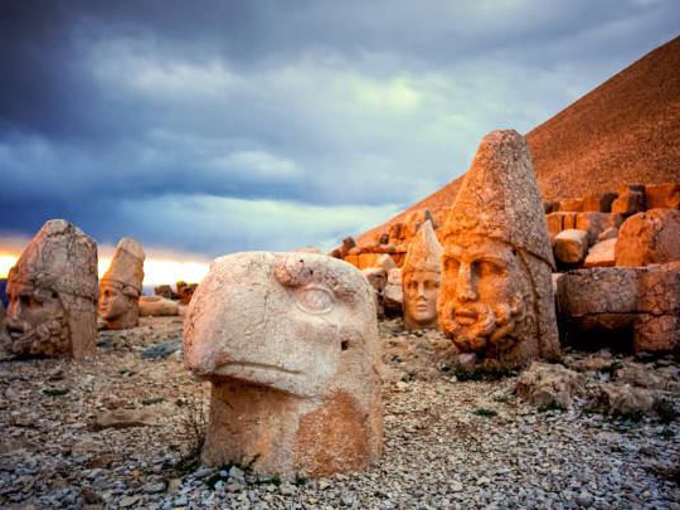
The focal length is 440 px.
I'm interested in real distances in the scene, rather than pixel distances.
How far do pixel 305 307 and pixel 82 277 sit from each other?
6.05 m

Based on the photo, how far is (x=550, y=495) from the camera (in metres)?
2.91

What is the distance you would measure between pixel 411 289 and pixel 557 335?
147 inches

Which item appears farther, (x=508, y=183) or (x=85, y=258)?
(x=85, y=258)

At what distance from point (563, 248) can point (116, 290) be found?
1031 cm

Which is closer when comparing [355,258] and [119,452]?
[119,452]

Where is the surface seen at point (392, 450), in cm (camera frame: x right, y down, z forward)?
(43, 161, 365)

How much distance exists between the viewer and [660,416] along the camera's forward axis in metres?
3.99

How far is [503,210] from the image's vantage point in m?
5.88

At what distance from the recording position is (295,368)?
2.98 meters

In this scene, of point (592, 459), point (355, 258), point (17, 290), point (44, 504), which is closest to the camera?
point (44, 504)

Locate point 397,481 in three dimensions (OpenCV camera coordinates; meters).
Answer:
(0.40, 1.59, 3.12)

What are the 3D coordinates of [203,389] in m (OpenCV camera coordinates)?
(-1.85, 1.82, 5.99)

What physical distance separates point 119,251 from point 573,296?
1032 cm

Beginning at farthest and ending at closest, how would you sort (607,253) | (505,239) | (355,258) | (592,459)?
(355,258)
(607,253)
(505,239)
(592,459)

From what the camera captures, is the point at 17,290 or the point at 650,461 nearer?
the point at 650,461

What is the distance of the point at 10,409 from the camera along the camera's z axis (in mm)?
4974

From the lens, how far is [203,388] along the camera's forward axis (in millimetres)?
6067

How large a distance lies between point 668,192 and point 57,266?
17.8m

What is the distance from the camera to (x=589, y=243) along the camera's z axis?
12.7 metres

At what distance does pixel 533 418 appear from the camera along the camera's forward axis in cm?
430

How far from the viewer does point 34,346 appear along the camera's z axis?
7.14m

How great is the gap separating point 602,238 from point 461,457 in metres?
10.8
